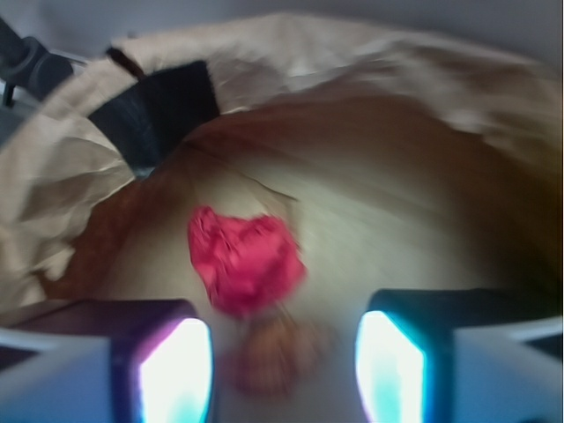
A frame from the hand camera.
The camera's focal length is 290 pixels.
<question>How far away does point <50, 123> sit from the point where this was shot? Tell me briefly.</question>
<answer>In this image, the depth of point <50, 123> is roughly 7.5 centimetres.</answer>
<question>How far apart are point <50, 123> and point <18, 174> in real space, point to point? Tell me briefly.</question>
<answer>Point <50, 123> and point <18, 174> sit about 1.7 centimetres from each other.</answer>
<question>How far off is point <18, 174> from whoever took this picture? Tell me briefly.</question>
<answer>From where the picture was taken, point <18, 174> is about 7.5 centimetres away.</answer>
